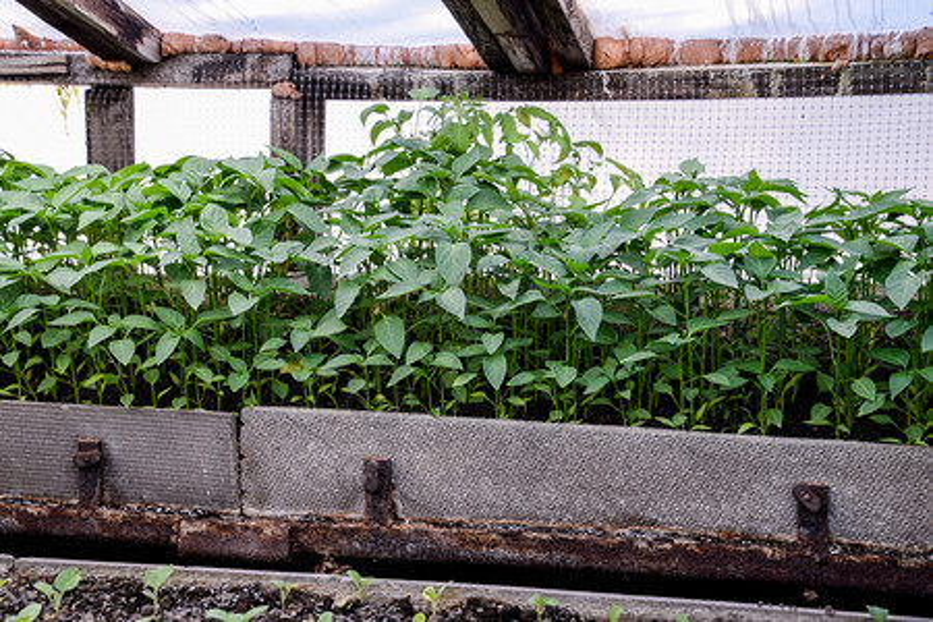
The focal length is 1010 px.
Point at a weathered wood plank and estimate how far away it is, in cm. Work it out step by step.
Position in the image: (191, 71)
Opposite edges: (69, 75), (291, 69)
Size in pixels = √((291 - 69)² + (75 - 69)²) = 222 px
Real size ≈ 45.7 cm
Depth = focal length × real size / size in pixels = 1010 × 45.7 / 222 = 207.9 cm
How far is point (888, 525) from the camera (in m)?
1.240
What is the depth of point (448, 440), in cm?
130.1
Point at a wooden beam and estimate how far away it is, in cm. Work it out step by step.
Position in the image: (110, 127)
Opposite edges: (106, 88), (115, 168)
Size in pixels = √((115 - 106)² + (168 - 88)²) = 81 px
Real size ≈ 17.2 cm
Depth = focal length × real size / size in pixels = 1010 × 17.2 / 81 = 214.5 cm
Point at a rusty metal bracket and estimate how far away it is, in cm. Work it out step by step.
Position in the image: (813, 517)
Opposite edges: (809, 484), (817, 554)
Size in pixels = √((817 - 809)² + (554 - 484)²) = 70 px
Real size ≈ 8.7 cm
Depth = focal length × real size / size in pixels = 1010 × 8.7 / 70 = 125.5 cm
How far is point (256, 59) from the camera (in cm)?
204.4
